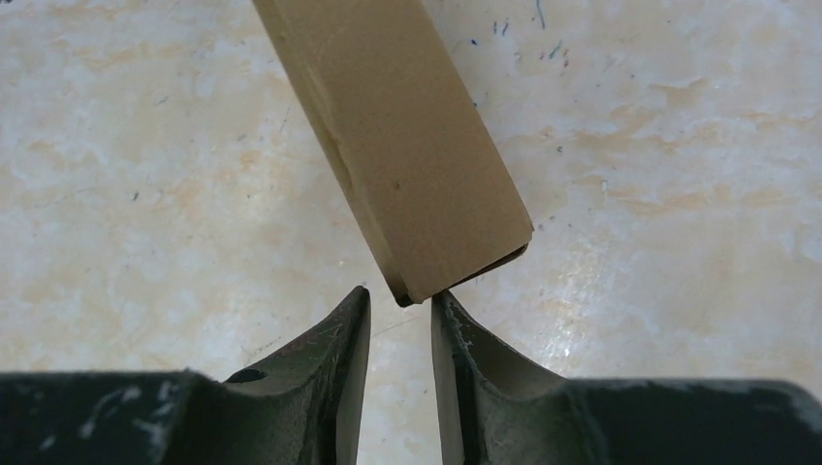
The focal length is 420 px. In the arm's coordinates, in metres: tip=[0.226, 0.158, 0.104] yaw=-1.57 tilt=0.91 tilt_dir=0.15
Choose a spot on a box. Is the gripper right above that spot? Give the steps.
Box: at (424, 178)
Spot straight below the gripper: (400, 293)
Offset right in the image ≈ 0.010 m
Offset up in the image ≈ 0.039 m
Image right, in the arm's axes = (cos(yaw), sin(yaw)) = (cos(-1.57), sin(-1.57)) = (0.001, -1.000)
Image up, in the arm's axes = (-sin(yaw), cos(yaw)) = (1.000, 0.001)
Move = offset right × image right + offset up × image up = 0.010 × (0.001, -1.000) + 0.039 × (1.000, 0.001) = (0.039, -0.010) m
Goal = tip + move = (0.226, 0.158) + (0.039, -0.010) = (0.265, 0.148) m
Length of the move = √(0.039² + (-0.010)²) = 0.040 m
Lined up (within 0.02 m)? 0.040 ≥ 0.02, so no
